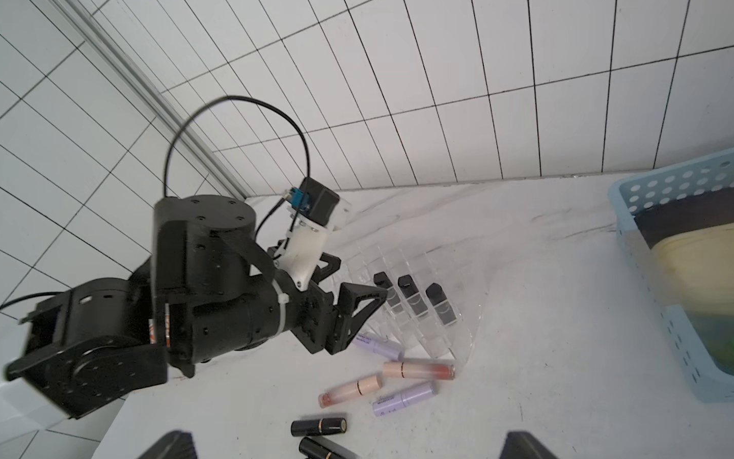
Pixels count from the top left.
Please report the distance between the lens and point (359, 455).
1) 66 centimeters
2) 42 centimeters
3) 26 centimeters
2
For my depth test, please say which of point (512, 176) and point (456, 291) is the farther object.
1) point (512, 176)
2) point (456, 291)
1
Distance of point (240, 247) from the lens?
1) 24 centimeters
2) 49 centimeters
1
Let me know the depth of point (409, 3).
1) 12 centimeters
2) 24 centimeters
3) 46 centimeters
3
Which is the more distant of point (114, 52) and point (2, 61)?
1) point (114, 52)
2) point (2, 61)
1
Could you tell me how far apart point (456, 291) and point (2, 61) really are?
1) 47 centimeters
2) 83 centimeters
2
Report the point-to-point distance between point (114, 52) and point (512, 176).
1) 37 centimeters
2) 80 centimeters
2
